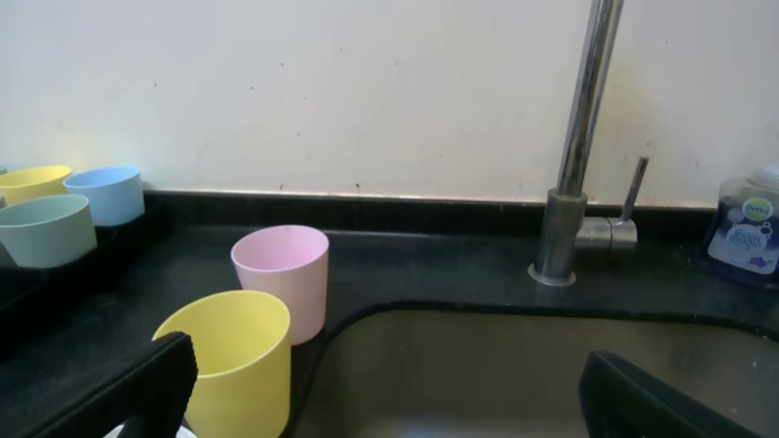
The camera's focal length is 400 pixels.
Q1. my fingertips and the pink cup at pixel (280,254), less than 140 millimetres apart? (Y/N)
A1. N.

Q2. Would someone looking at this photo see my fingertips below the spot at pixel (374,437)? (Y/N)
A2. N.

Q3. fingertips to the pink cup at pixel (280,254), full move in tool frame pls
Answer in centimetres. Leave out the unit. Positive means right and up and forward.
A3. (-10, -11, 22)

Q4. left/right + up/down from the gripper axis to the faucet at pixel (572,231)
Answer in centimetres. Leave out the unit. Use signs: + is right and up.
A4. (18, -12)

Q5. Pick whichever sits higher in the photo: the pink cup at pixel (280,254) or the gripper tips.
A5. The pink cup at pixel (280,254).

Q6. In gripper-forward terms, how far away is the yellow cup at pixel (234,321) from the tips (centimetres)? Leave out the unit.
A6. 13

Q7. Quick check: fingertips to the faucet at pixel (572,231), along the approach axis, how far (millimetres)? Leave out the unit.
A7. 275

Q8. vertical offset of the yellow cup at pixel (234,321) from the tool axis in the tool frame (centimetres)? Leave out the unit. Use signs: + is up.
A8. -11

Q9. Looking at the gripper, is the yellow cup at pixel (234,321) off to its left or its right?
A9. left

